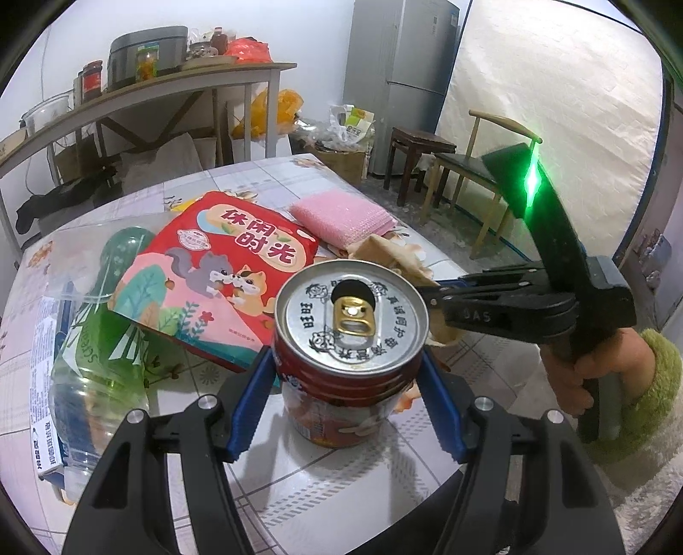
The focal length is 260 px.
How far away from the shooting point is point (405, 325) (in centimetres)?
9.7

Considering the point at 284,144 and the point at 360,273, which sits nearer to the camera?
the point at 360,273

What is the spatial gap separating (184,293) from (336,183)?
1.120 ft

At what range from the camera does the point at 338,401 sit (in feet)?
0.288

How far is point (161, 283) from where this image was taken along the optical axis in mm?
130

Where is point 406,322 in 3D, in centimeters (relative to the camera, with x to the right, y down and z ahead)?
(2.5, 1.3, 9.8)

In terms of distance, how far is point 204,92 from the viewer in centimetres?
100.8

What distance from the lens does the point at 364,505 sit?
10.6cm

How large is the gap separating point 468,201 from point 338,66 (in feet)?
4.709

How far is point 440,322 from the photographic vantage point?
0.162 meters

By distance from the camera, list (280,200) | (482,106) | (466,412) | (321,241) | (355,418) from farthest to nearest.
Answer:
(482,106)
(280,200)
(321,241)
(355,418)
(466,412)

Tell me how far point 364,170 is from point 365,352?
1.802m

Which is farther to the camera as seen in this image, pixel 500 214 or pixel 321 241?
pixel 500 214

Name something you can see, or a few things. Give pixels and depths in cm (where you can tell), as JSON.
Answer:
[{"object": "green bottle", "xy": [90, 325]}, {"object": "napkin", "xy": [393, 256], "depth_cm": 17.6}, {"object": "red drink can", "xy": [350, 346], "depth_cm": 8.8}]

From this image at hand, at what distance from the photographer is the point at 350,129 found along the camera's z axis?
154.8 cm

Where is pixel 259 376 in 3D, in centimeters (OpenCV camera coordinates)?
(-3.1, 3.4, 9.2)

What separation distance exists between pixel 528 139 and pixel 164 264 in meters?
1.594

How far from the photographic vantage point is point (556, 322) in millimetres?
86
